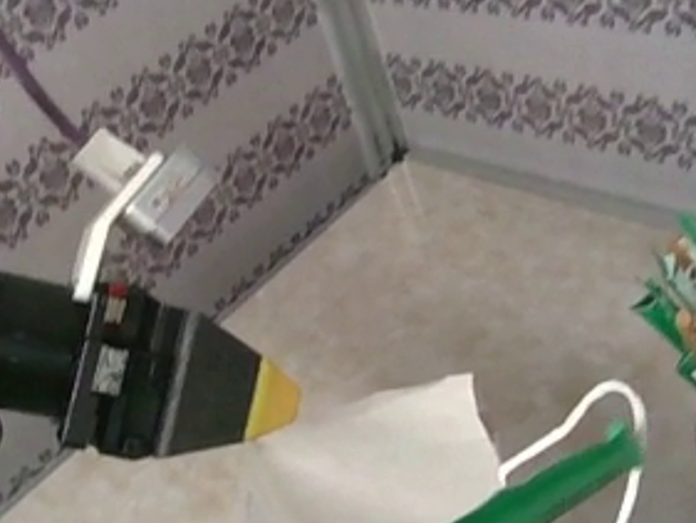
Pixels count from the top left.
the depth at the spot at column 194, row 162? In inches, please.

Maybe 16.0 in.

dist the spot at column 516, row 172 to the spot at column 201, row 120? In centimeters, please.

Best guess: 32.7 cm.

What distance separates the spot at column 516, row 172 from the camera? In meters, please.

1.019 m, roughly.

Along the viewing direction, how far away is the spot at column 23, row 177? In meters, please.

Its depth is about 0.849 m.

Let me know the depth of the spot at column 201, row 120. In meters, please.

Roughly 0.971 m from the viewpoint.

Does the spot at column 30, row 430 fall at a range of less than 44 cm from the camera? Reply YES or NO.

NO

